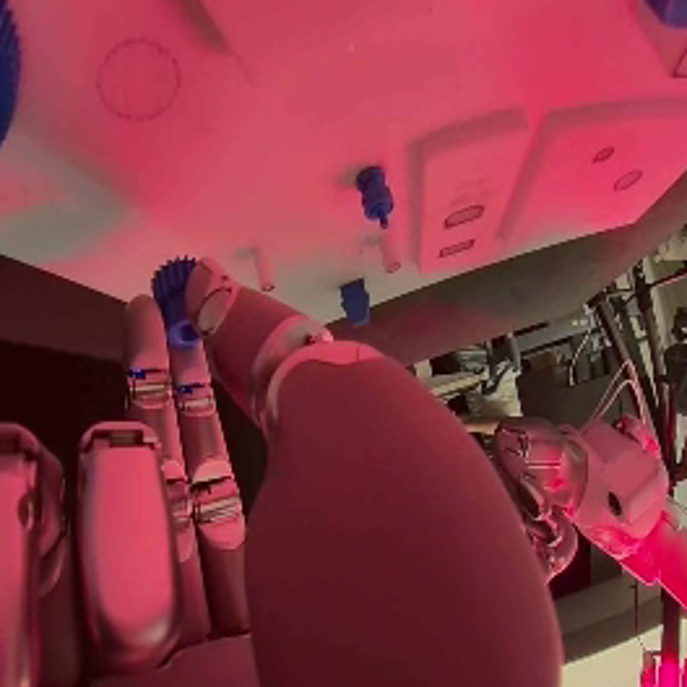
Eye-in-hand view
Do you think pixel (516, 245) or pixel (105, 118) is closer to the camera? Answer: Pixel (105, 118)
Do you think pixel (79, 193) or pixel (376, 131) is closer to the camera? Answer: Pixel (79, 193)
Do you think pixel (373, 79) or pixel (313, 212) is closer to the camera? Answer: Pixel (373, 79)
I'd like the distance from the camera to pixel (435, 63). I need it in centimeters. Say it as you would aloud. Answer: Eleven centimetres
How much is the distance from pixel (105, 118) to pixel (79, 193) in centimeters? Say it as you would aloud. Answer: Three centimetres
